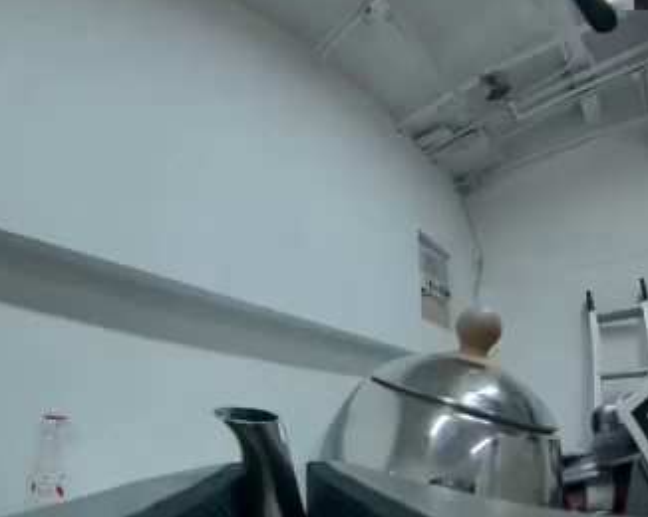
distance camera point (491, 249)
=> 2.253 meters
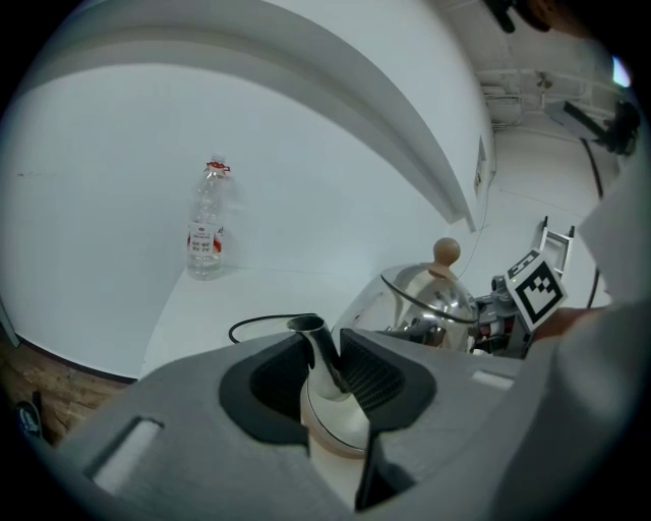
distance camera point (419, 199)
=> 0.774 meters
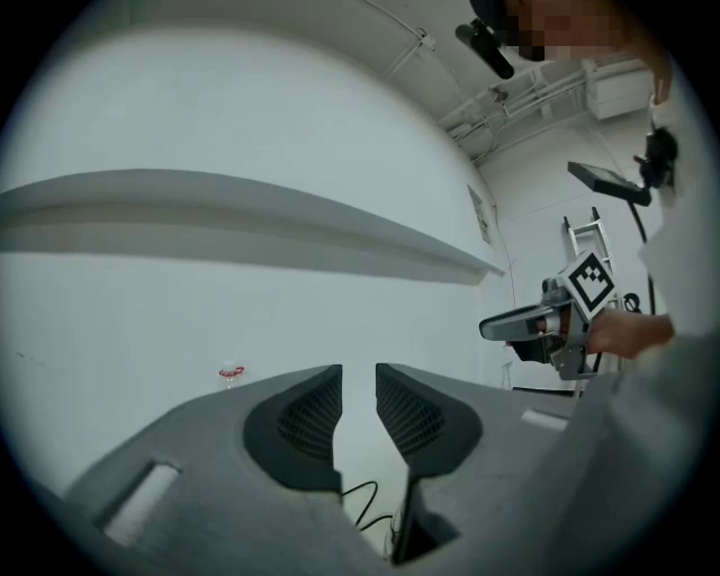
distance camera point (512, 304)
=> 1.510 meters
